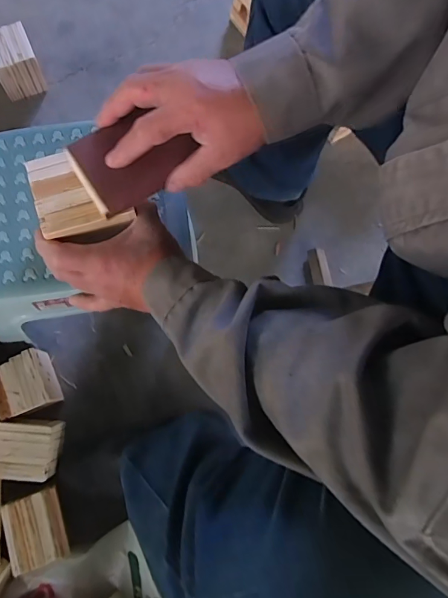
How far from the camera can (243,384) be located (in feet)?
1.049

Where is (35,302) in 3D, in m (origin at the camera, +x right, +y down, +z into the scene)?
(-0.223, 0.003, 0.474)

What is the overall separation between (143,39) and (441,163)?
0.855 m

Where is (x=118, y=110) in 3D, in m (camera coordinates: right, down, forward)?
(-0.096, -0.168, 0.361)

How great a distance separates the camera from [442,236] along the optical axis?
237mm

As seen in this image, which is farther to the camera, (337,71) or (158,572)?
(158,572)

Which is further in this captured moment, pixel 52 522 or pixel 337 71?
pixel 52 522

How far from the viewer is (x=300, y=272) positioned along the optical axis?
0.816 metres

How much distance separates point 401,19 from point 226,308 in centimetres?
24.8

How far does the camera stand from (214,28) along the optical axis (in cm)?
91.4

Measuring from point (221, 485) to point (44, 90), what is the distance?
0.857 meters

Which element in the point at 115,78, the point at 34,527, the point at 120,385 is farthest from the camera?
the point at 115,78

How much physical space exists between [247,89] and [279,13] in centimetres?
19.8

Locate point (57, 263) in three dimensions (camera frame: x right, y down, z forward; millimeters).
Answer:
(-165, -36, 396)

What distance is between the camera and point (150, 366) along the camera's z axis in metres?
0.744

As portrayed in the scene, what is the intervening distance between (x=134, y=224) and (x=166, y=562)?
0.981 ft

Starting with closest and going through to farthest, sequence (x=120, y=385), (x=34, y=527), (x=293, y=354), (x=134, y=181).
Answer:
1. (x=293, y=354)
2. (x=134, y=181)
3. (x=34, y=527)
4. (x=120, y=385)

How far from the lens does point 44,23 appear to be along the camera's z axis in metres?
0.867

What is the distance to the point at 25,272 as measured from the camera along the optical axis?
461 millimetres

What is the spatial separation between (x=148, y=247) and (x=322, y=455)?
237mm

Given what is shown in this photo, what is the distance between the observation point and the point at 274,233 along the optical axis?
0.831 meters

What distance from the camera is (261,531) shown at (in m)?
0.283

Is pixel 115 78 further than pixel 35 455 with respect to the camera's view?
Yes
